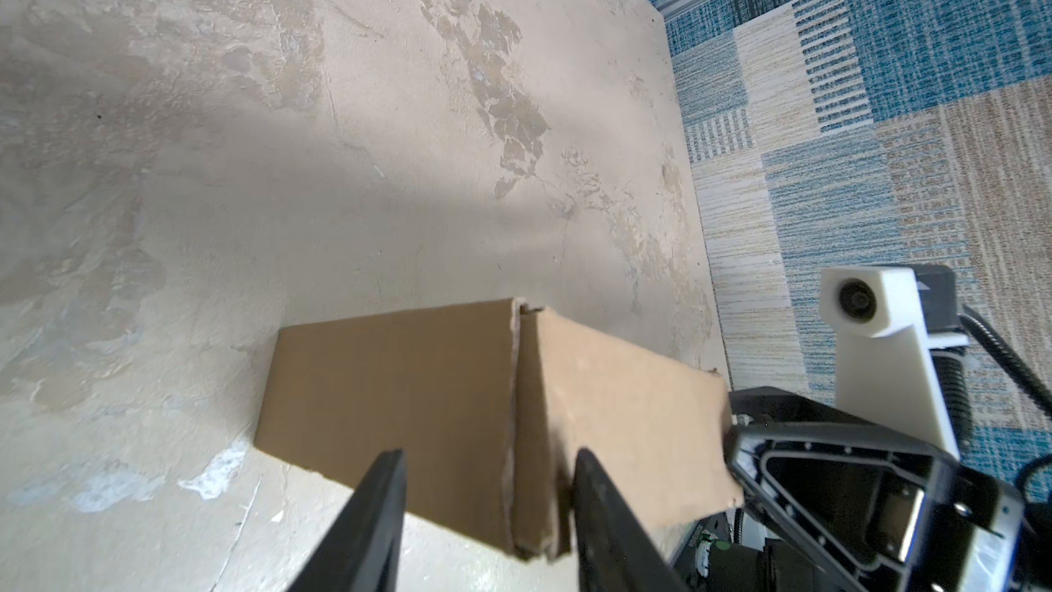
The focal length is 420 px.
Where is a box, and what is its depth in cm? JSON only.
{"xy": [485, 386], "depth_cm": 10.1}
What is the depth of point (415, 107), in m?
0.291
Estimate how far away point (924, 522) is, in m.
0.167
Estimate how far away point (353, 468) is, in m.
0.131
